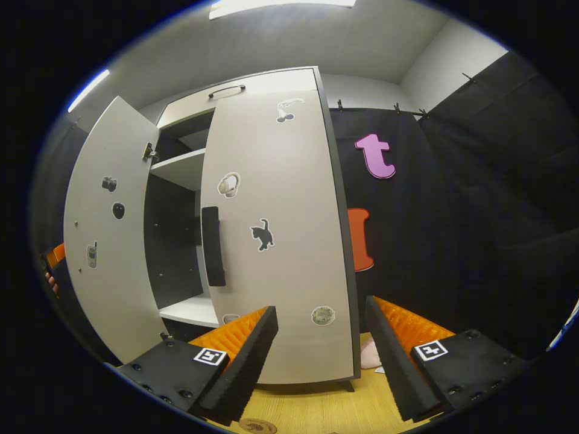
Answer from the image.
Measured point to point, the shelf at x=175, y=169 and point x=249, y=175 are 29 centimeters apart.
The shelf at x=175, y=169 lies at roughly 48 centimeters from the camera.
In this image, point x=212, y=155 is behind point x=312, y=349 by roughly 9 centimeters.
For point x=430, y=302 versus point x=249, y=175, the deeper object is point x=430, y=302.
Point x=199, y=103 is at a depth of 44 centimeters.
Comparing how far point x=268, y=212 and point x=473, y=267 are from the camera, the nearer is point x=268, y=212.
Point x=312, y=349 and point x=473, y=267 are 84 centimeters apart.
